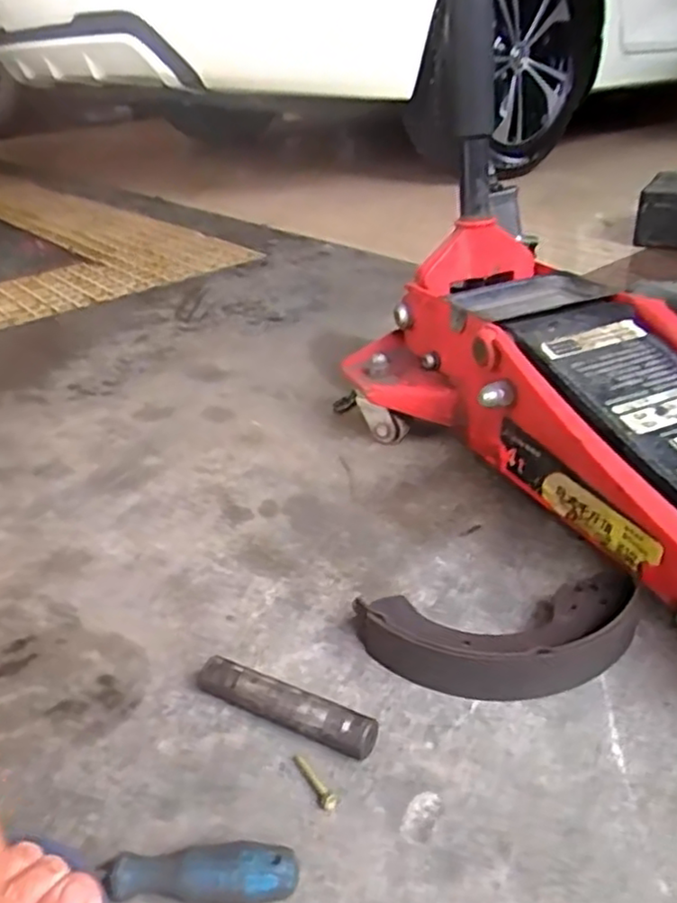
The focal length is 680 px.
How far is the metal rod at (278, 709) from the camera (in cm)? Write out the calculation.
Edges: (201, 668), (375, 744)
Real size parallel to the image plane ≈ 12.4 cm
Apparent size = √((375 - 201)² + (744 - 668)²) = 190 px
Depth = focal length · real size / apparent size = 680 · 12.4 / 190 = 44.4 cm
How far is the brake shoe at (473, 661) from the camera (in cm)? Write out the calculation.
Edges: (364, 649), (638, 617)
Real size parallel to the image plane ≈ 19.5 cm
Apparent size = √((638 - 364)² + (649 - 617)²) = 276 px
Depth = focal length · real size / apparent size = 680 · 19.5 / 276 = 48.0 cm
